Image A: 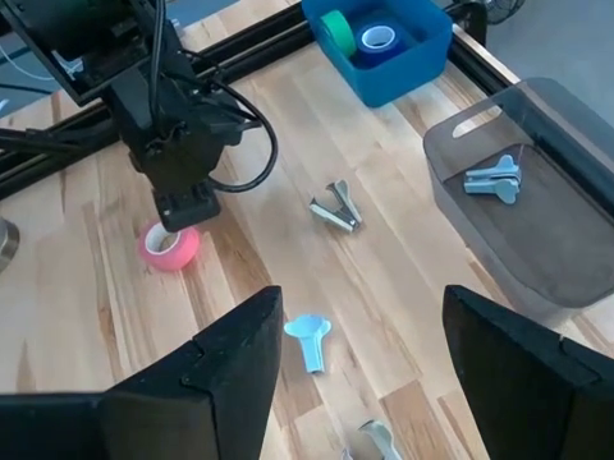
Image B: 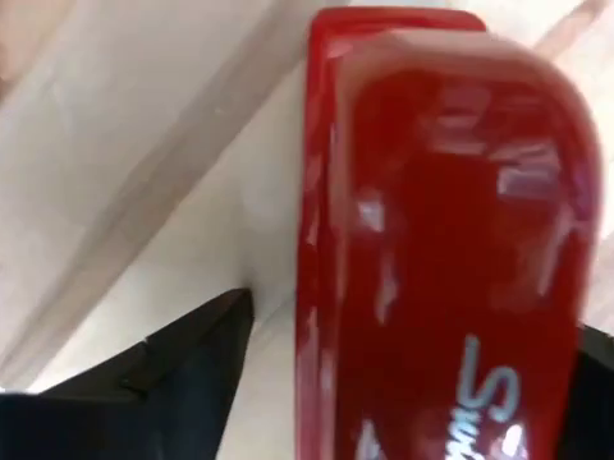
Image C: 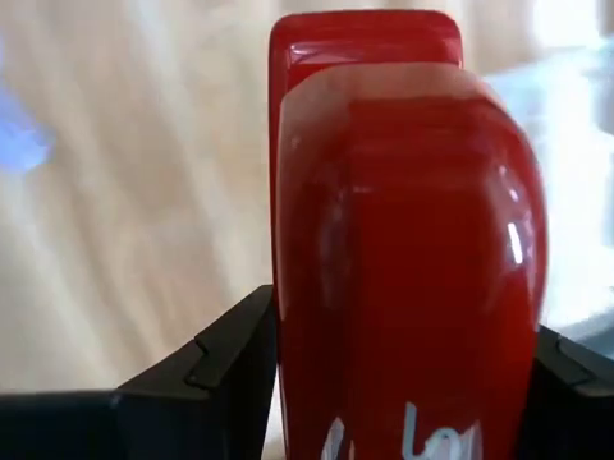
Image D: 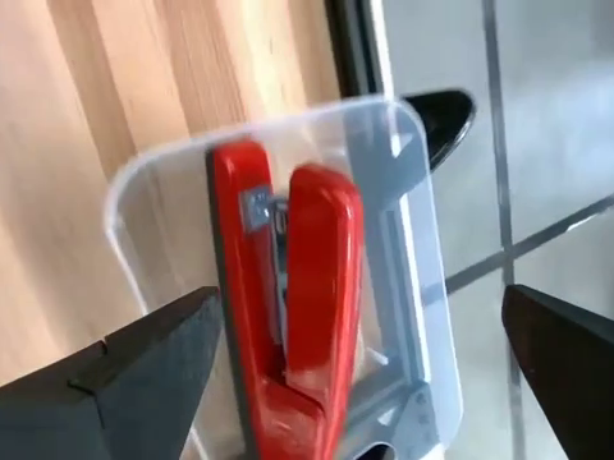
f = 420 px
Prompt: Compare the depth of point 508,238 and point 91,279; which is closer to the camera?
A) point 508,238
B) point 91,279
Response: B

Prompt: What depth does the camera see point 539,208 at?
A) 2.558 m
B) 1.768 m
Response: B

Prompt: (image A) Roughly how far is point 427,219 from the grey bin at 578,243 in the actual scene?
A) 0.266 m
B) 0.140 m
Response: B

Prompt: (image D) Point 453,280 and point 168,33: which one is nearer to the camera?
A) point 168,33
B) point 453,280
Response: A

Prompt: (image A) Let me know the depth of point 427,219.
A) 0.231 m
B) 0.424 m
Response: B

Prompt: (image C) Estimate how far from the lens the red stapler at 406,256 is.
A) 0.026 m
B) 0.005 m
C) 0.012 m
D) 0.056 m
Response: D

